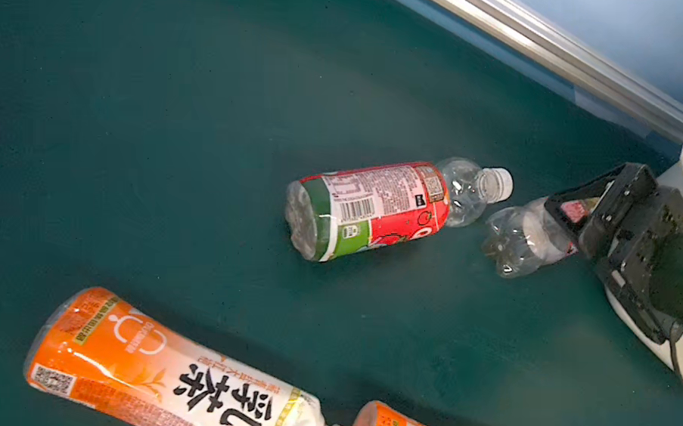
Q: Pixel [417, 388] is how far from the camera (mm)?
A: The camera is 402 millimeters from pixel [417, 388].
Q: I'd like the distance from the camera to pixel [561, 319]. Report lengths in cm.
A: I'd say 46.6 centimeters.
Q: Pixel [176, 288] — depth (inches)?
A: 15.4 inches from the camera.
